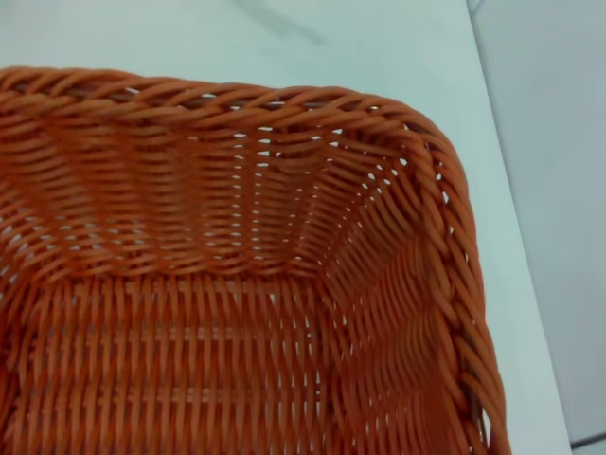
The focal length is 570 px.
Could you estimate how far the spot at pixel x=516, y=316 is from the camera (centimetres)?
Roughly 38.9 cm.
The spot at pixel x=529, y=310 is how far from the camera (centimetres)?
It's about 39.6 cm away.
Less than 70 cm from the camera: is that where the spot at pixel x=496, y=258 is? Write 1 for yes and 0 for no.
1
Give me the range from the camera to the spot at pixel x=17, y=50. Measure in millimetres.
Its depth is about 374 mm.
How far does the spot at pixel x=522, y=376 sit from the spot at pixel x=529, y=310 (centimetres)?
Around 5.1 cm, point to point.
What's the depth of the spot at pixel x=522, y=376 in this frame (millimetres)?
Around 366 mm.
